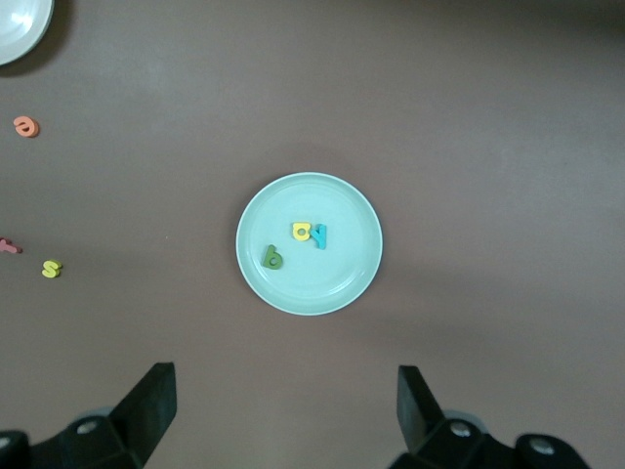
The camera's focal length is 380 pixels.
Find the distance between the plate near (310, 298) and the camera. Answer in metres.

It's roughly 0.543 metres from the lens.

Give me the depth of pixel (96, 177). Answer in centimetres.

Somewhere near 51.3 centimetres.

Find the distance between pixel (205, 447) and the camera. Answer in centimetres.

Approximately 59.4 centimetres.

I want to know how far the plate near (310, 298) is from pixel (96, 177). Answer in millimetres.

My estimate is 339 millimetres.

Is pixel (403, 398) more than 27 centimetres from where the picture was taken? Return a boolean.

False

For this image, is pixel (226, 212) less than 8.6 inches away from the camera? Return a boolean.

False

